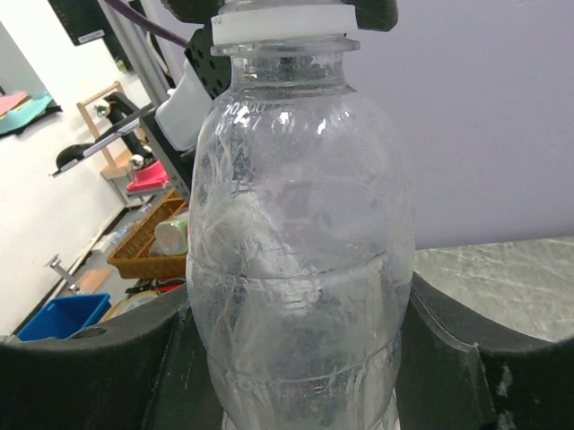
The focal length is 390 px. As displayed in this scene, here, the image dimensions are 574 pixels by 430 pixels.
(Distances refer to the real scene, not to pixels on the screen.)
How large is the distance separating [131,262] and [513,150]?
869mm

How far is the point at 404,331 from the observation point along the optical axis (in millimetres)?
100

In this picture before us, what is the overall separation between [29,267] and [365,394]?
2940 mm

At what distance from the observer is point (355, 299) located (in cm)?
8.2

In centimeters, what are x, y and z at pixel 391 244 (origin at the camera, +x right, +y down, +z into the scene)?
(2.3, 0.6, 8.5)

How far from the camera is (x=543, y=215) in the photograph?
68.6cm

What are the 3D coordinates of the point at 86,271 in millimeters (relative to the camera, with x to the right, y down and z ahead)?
(-1323, 379, 2737)

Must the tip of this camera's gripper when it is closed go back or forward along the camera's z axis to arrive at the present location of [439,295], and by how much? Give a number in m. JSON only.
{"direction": "back", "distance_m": 0.051}

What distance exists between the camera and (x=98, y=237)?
10.052 ft

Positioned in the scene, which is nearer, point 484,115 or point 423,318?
point 423,318

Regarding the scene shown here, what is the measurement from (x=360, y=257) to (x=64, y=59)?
353.4 cm

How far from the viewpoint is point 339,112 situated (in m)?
0.082

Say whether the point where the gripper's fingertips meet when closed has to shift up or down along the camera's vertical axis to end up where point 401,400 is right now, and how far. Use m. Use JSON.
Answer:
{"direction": "down", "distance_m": 0.034}

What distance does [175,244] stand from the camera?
3.029 feet

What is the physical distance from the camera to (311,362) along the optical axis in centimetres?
8.4

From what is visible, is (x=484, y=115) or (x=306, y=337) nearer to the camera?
(x=306, y=337)

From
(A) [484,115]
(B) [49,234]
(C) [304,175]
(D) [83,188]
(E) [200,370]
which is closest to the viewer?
(C) [304,175]

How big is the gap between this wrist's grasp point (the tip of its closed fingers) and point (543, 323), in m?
0.577

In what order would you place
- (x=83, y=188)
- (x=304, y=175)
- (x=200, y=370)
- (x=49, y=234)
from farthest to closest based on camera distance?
(x=83, y=188) → (x=49, y=234) → (x=200, y=370) → (x=304, y=175)

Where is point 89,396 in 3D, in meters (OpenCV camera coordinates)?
(-0.028, 0.026, 0.059)

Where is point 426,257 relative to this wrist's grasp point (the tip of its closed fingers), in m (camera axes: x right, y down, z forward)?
(0.270, 0.067, 0.607)

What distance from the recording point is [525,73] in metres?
0.565

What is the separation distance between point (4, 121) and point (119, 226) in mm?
965

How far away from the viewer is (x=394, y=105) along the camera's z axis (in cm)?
65.3

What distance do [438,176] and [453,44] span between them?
0.236 metres

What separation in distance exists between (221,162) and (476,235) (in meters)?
0.778

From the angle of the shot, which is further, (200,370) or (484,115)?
(484,115)
